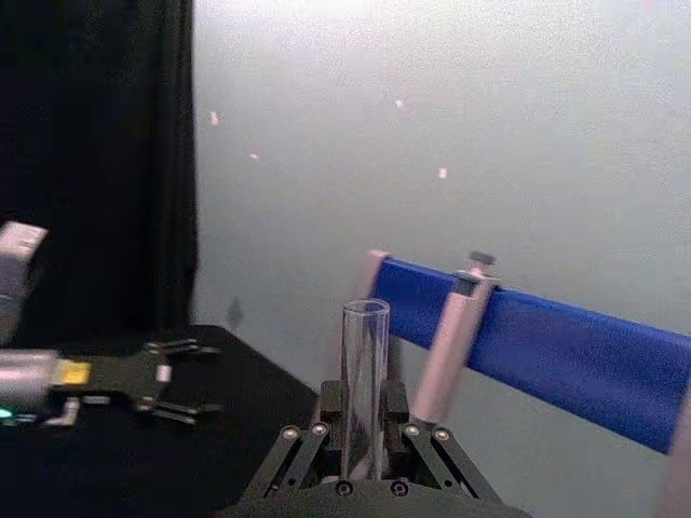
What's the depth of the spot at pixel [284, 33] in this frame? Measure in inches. about 28.2 inches
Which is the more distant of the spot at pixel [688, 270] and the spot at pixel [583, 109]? the spot at pixel [583, 109]
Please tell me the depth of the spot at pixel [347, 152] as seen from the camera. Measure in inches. about 24.4 inches
